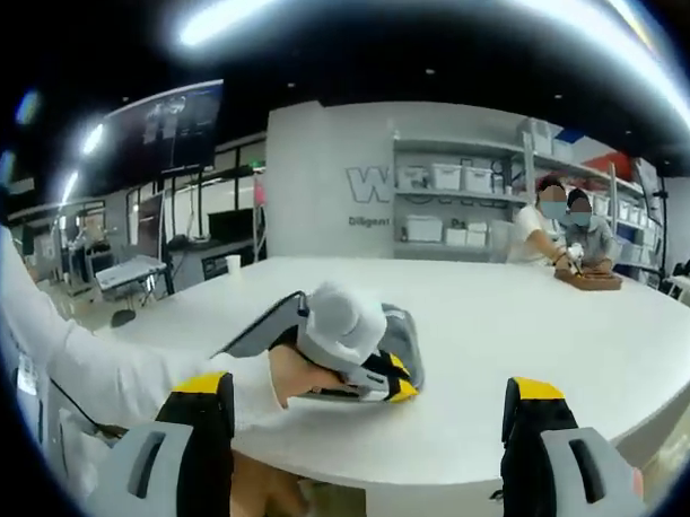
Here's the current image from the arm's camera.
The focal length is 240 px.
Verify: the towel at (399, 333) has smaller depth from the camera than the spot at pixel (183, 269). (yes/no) Yes
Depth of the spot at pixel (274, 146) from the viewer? 2.96 metres
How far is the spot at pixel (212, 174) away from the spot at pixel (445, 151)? 3.87 metres
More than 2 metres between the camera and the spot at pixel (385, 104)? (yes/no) Yes
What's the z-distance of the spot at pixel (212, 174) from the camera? 3.76 metres
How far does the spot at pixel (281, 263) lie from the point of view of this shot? 1.28 metres
